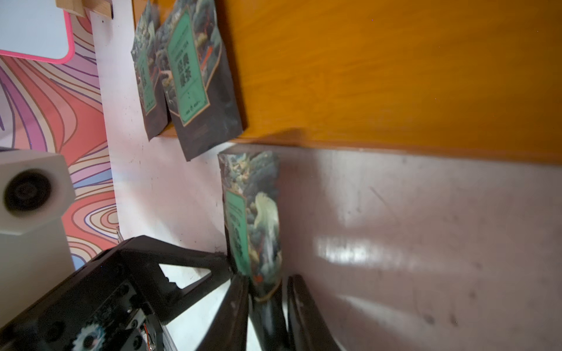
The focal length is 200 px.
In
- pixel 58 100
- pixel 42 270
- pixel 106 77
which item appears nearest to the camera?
pixel 42 270

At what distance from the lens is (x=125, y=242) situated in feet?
0.48

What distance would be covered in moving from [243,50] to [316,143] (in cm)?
5.4

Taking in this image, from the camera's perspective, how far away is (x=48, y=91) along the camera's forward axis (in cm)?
46.3

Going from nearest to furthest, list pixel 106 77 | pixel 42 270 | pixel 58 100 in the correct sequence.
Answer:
pixel 42 270 < pixel 106 77 < pixel 58 100

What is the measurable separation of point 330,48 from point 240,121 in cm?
4.8

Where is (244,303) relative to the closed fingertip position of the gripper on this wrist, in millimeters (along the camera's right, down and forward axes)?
(-11, -3, -16)

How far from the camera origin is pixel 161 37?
0.13 m

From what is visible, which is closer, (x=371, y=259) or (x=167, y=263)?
(x=371, y=259)

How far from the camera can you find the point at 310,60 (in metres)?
0.07

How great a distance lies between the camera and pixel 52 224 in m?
0.11

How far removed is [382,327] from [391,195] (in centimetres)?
4.6

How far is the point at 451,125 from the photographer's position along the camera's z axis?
0.04m

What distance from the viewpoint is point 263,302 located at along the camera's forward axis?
0.284ft

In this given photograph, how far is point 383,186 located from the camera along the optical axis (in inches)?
2.55

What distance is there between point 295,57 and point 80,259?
0.78 m

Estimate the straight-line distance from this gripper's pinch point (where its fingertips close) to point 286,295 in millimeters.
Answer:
13

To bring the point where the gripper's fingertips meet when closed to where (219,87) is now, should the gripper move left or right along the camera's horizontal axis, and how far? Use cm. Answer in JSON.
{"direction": "left", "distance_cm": 2.6}

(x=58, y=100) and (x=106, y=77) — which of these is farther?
(x=58, y=100)

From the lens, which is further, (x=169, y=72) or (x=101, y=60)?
(x=101, y=60)

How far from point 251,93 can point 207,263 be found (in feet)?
0.35

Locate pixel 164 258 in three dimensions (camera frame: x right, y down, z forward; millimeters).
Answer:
(-74, 54, 136)

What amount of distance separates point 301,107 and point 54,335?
154 millimetres

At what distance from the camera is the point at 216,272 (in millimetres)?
136

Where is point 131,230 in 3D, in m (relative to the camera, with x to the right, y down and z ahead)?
(-0.296, 0.108, 0.416)

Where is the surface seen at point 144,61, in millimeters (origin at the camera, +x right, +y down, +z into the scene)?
(-109, -91, 168)

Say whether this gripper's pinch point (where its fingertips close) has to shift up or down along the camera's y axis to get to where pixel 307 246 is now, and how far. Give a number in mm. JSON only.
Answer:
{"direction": "up", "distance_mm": 20}
